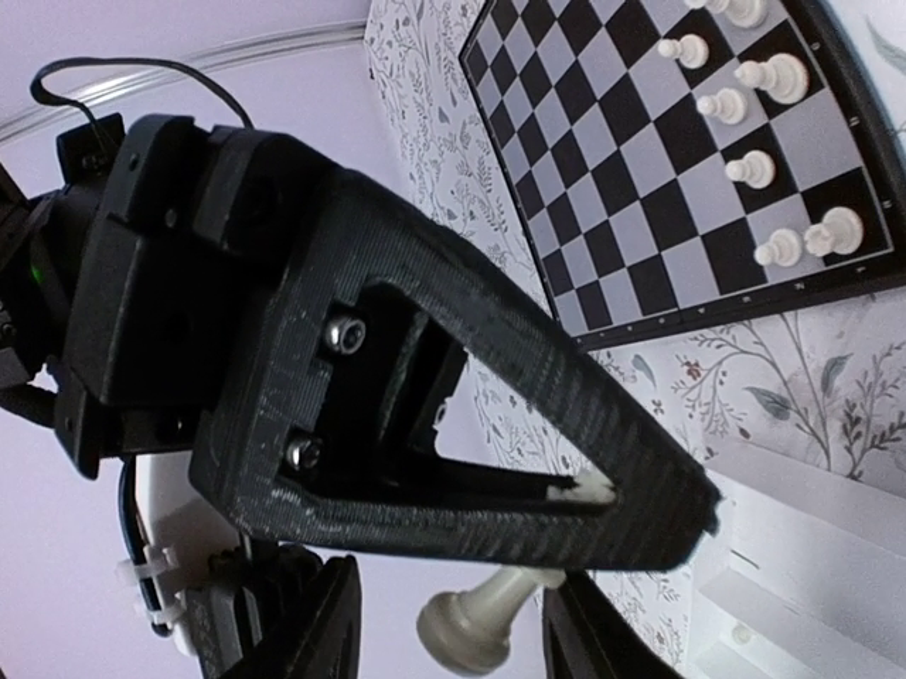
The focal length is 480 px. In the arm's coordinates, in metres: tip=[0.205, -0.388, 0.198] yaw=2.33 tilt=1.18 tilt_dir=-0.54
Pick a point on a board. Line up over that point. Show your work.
Board: pixel (643, 236)
Spot straight below the gripper: (867, 339)
Error right in the picture ≈ -0.131 m
Error up in the picture ≈ -0.020 m, ignoring height (the point only appears above the landing spot because of the viewpoint)
Picture right, in the arm's axes = (cos(yaw), sin(yaw)) = (cos(2.33), sin(2.33)) = (-0.688, 0.725)
Picture up, in the arm's axes = (-sin(yaw), cos(yaw)) = (-0.725, -0.688)
Move = error right × picture right + error up × picture up = -0.131 × (-0.688, 0.725) + (-0.020) × (-0.725, -0.688) = (0.105, -0.081) m
New position = tip + move = (0.205, -0.388) + (0.105, -0.081) = (0.310, -0.469) m
Length of the move = √(0.105² + (-0.081)²) = 0.133 m
Lined up before moving (within 0.02 m)? 0.133 ≥ 0.02, so no
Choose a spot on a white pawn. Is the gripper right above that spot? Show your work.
White pawn: pixel (782, 77)
Spot straight below the gripper: (867, 339)
Error right in the picture ≈ -0.066 m
Error up in the picture ≈ 0.087 m
Picture right, in the arm's axes = (cos(yaw), sin(yaw)) = (cos(2.33), sin(2.33)) = (-0.688, 0.725)
Picture up, in the arm's axes = (-sin(yaw), cos(yaw)) = (-0.725, -0.688)
Move = error right × picture right + error up × picture up = -0.066 × (-0.688, 0.725) + 0.087 × (-0.725, -0.688) = (-0.018, -0.108) m
New position = tip + move = (0.205, -0.388) + (-0.018, -0.108) = (0.187, -0.496) m
Length of the move = √((-0.018)² + (-0.108)²) = 0.109 m
Lined up (within 0.02 m)? 0.109 ≥ 0.02, so no
